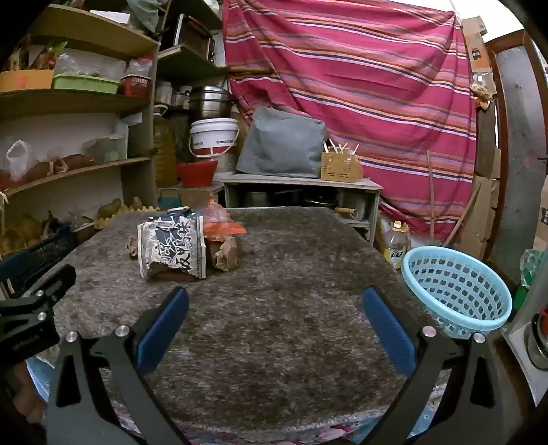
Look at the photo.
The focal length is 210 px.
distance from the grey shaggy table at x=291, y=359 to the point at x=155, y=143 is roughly 114.0 cm
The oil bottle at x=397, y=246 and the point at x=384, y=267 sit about 97.0 cm from each other.
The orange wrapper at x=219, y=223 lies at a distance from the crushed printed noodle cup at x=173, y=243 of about 8.4 cm.
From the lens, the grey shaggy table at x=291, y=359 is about 17.2 cm away.
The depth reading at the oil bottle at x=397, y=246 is 110.6 cm.
